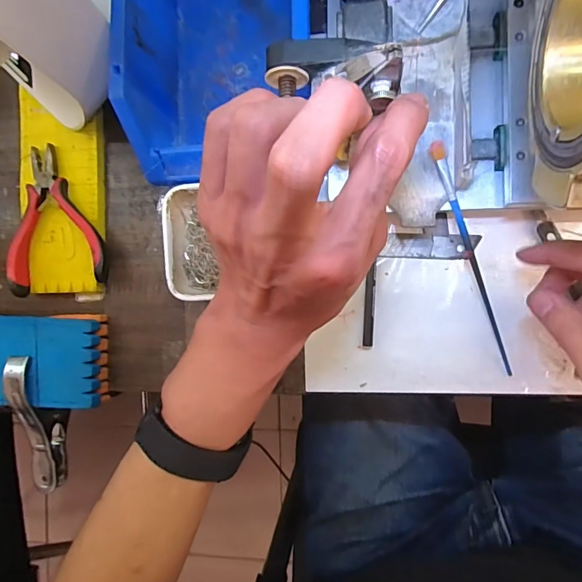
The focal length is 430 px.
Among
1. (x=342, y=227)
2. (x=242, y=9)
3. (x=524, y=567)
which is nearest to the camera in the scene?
(x=342, y=227)

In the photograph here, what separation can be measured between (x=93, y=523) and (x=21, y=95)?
0.323m

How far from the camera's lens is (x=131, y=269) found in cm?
34.4

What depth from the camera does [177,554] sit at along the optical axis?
0.263 m

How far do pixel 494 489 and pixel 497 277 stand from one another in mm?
234

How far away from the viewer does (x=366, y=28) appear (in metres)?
0.194

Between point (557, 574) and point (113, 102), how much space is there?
1.630 feet

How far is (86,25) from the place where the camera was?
0.849 ft

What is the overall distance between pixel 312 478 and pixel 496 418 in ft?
0.715

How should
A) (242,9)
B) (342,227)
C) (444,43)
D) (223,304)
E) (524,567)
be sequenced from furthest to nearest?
(524,567)
(242,9)
(444,43)
(223,304)
(342,227)

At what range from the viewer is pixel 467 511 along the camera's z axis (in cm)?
40.5

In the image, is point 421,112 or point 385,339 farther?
point 385,339

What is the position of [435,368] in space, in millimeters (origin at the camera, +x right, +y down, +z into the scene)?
(103, 55, 312)

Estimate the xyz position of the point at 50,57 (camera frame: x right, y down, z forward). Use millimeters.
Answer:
(-142, -138, 257)

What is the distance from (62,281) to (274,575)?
352mm

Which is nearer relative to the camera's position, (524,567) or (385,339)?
(385,339)

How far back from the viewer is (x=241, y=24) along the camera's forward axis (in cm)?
33.1

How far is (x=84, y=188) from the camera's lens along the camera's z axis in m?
0.344

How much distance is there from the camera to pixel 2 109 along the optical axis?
1.188ft

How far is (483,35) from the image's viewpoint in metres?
0.279

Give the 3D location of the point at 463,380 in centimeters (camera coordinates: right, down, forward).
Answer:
(12.3, 6.4, 30.9)

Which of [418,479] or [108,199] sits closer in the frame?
[108,199]

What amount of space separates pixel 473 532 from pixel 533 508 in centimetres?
5.7
